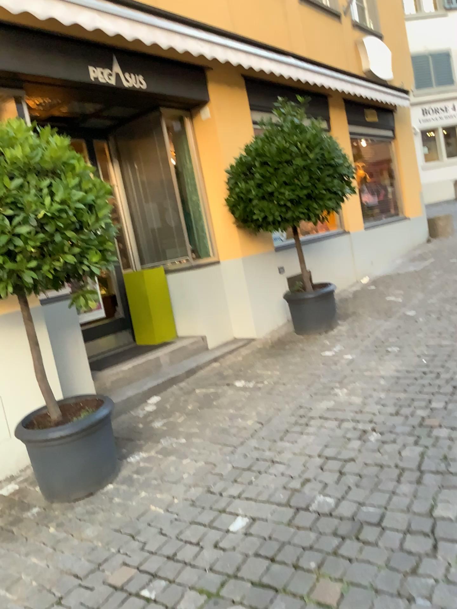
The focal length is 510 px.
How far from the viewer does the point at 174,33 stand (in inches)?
178

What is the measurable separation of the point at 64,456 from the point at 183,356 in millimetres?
2229

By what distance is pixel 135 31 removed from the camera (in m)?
4.17

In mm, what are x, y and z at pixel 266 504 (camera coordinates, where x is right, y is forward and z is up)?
(186, 2418, -982)

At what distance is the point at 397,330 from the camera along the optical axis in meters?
4.75

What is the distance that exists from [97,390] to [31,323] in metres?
1.24

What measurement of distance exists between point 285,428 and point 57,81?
3.08m

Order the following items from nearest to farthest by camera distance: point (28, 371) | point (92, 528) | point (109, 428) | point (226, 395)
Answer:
point (92, 528) < point (109, 428) < point (28, 371) < point (226, 395)

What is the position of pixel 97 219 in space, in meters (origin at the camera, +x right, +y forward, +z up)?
(-0.67, 2.64, 0.41)

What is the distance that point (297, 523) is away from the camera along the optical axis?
2223mm

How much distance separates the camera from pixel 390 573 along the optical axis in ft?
6.00

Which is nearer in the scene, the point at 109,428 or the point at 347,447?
the point at 347,447

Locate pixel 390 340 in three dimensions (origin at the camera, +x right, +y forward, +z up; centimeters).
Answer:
(145, 452, -38)

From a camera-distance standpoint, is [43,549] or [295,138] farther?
[295,138]

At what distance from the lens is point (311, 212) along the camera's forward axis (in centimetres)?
485

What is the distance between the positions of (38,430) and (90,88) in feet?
9.34

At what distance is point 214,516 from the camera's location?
2418 millimetres

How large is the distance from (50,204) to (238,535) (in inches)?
68.3

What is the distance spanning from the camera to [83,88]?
13.7 ft

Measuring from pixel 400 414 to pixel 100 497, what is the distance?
181cm

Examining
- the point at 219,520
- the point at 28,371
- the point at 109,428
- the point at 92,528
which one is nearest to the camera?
the point at 219,520

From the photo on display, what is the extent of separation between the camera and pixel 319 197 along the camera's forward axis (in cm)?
474

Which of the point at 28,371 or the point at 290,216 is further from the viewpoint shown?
the point at 290,216
